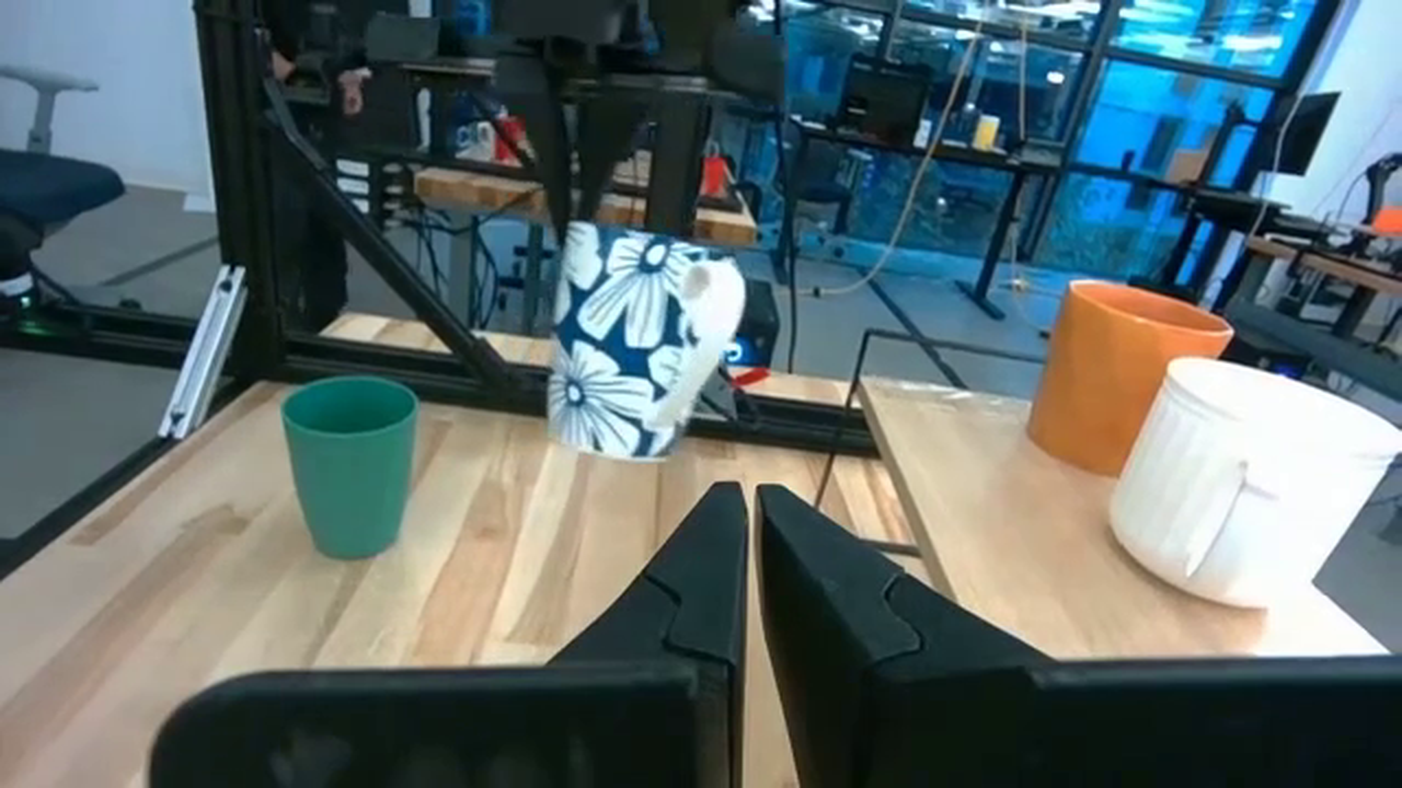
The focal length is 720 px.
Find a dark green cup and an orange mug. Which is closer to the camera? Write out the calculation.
Dark green cup: pixel (342, 478), depth ≈ 42.6 cm
Orange mug: pixel (1127, 329), depth ≈ 38.1 cm
Depths: 38.1 < 42.6
Answer: orange mug
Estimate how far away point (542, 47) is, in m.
0.31
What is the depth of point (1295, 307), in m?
3.24
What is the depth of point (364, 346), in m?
0.70
